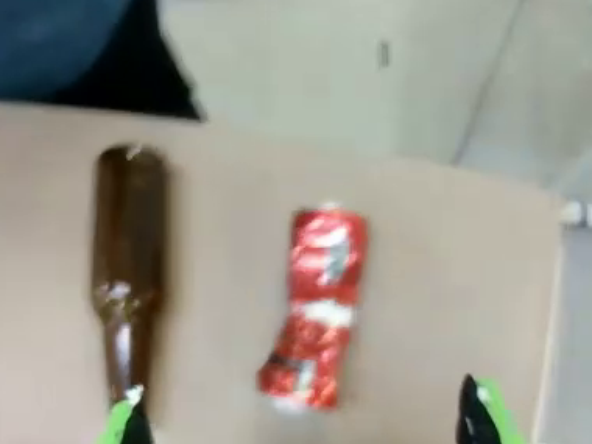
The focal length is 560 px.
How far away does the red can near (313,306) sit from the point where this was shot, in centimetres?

Roughly 34.0 centimetres

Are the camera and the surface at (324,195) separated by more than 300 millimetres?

Yes

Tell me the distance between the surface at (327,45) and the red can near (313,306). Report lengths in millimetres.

Roughly 1223 millimetres

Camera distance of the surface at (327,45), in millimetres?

Roughly 1447 millimetres

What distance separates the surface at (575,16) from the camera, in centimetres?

Roughly 146.3 centimetres

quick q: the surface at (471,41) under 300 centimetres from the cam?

Yes

